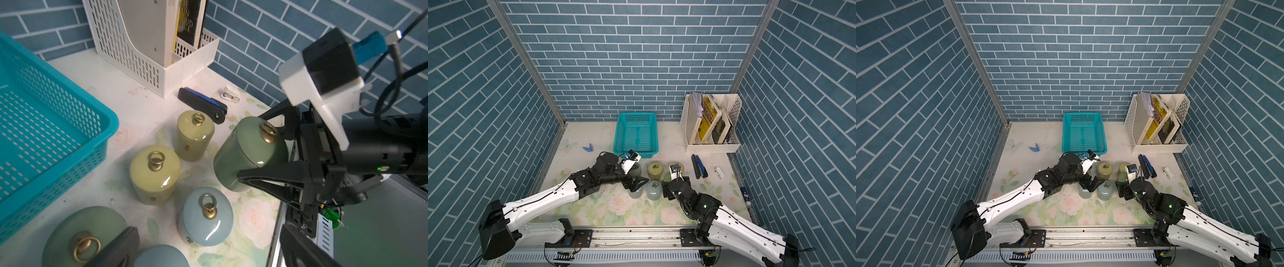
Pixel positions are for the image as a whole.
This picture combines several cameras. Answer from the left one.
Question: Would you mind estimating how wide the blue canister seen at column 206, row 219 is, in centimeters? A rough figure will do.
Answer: My estimate is 8cm.

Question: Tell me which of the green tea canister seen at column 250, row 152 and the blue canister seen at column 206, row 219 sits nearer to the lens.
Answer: Closer: the green tea canister

